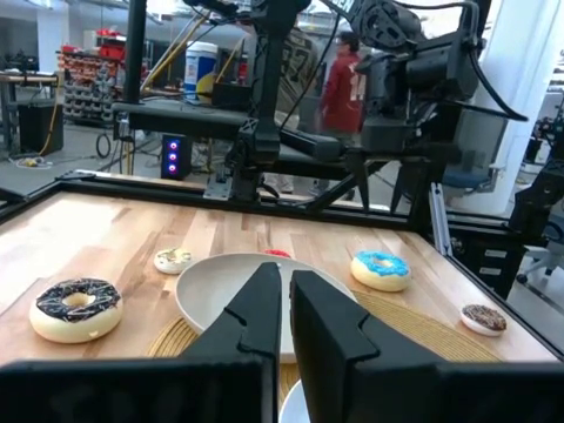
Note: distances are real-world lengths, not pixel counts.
spatial distance the spot at 141,401 to the spot at 351,363 = 4 cm.
the spot at 441,396 ↔ the spot at 562,387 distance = 1 cm.
more remote of the spot at 441,396 and the spot at 327,321 = The spot at 327,321.
range to the spot at 141,401 = 3 cm.
the spot at 351,363 distance to camera = 6 cm.
range to the spot at 562,387 = 4 cm.
more distant: the spot at 346,383 or the spot at 471,381 = The spot at 346,383.
measured distance the spot at 471,381 to the spot at 327,321 = 4 cm.
